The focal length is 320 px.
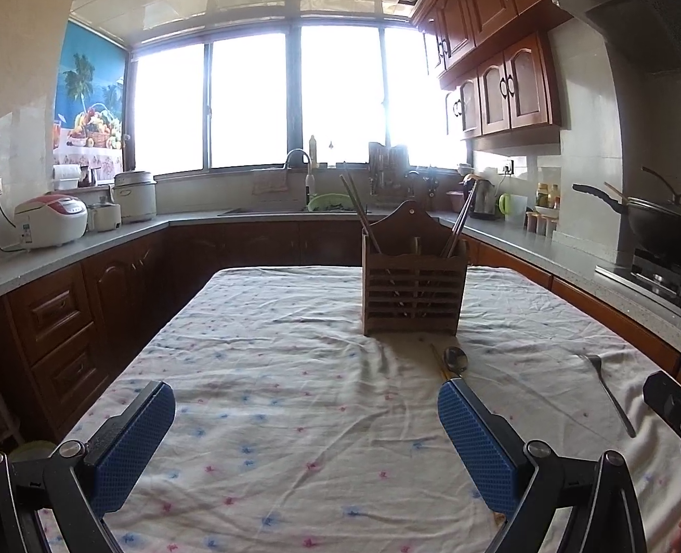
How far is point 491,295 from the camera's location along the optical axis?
61.4 centimetres

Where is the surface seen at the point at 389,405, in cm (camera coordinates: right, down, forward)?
(5.2, 12.8, 30.2)

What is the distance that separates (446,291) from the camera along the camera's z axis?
43.8cm

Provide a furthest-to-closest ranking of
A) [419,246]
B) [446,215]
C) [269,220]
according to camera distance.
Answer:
1. [446,215]
2. [269,220]
3. [419,246]

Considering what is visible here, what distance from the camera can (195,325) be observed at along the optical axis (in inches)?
18.00

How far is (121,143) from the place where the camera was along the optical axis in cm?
192.3

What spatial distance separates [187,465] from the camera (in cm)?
20.3

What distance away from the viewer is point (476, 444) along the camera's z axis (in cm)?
8.1

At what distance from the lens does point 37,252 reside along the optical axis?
0.81m

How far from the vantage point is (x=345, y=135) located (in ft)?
7.15

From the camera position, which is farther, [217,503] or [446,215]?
[446,215]

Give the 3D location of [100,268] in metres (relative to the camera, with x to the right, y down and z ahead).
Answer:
(-0.899, -0.041, 0.968)

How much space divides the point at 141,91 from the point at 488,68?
8.218 ft

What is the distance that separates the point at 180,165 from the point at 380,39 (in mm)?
1847

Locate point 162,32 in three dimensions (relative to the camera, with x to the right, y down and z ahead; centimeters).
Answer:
(-131.8, -198.1, 169.8)

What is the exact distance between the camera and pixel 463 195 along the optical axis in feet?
5.46

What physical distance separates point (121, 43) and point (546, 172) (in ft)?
10.05

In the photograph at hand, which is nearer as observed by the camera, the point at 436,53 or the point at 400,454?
the point at 400,454

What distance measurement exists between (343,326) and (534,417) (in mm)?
296

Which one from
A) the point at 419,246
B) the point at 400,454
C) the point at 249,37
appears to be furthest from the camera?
the point at 249,37

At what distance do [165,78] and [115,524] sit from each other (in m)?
2.80

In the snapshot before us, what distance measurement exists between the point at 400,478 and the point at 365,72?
2.51 meters

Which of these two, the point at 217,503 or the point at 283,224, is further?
the point at 283,224
